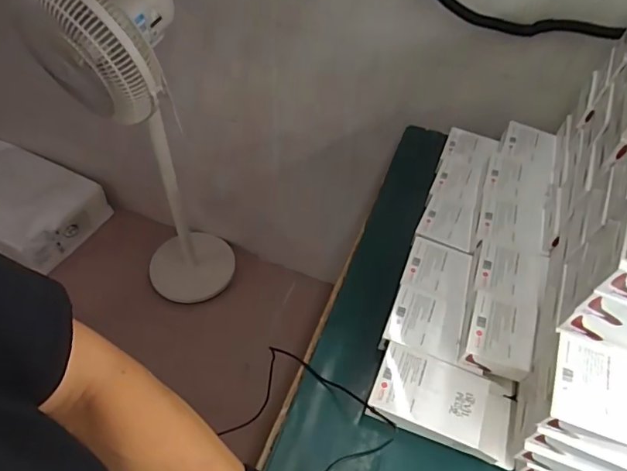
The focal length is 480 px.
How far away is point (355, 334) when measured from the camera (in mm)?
910

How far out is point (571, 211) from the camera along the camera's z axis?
674 mm

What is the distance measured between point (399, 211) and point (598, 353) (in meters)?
0.462

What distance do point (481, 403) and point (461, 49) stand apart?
679 millimetres

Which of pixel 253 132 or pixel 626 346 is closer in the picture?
pixel 626 346

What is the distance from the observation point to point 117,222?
5.936 ft

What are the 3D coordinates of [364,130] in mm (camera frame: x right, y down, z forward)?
(131, -269, 1260)

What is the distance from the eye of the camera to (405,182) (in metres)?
0.931

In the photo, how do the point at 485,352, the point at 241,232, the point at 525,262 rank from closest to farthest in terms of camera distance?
the point at 485,352 → the point at 525,262 → the point at 241,232

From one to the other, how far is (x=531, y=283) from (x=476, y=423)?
0.706ft

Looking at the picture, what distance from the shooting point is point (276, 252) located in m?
1.618

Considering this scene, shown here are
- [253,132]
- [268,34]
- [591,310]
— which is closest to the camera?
[591,310]

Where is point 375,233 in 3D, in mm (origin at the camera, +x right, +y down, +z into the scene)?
(118, -3, 924)

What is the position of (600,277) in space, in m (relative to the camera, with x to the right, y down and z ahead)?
(0.274, 0.041, 0.473)

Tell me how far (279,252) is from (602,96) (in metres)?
1.064

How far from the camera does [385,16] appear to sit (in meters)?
1.146

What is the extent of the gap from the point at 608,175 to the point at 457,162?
324mm

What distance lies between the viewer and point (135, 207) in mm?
1816

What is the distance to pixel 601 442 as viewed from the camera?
1.615 feet

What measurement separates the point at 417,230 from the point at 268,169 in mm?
746

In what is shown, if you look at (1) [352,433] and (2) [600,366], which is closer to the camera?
(2) [600,366]

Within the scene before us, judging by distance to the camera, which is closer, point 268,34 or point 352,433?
point 352,433

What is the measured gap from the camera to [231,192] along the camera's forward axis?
60.26 inches
